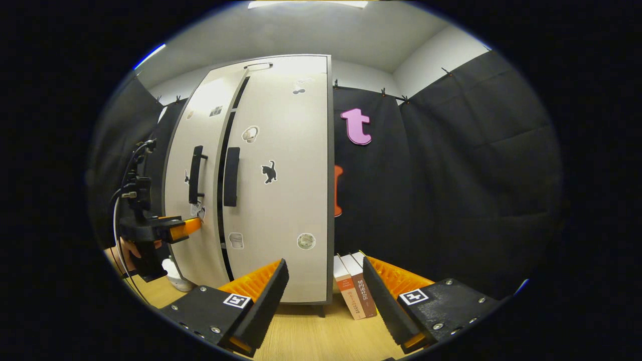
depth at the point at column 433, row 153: 30.5 inches
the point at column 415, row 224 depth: 32.8 inches
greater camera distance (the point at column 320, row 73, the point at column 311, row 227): the point at column 320, row 73
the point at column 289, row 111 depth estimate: 15.1 inches
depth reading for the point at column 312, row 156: 14.8 inches
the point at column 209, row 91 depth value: 14.7 inches
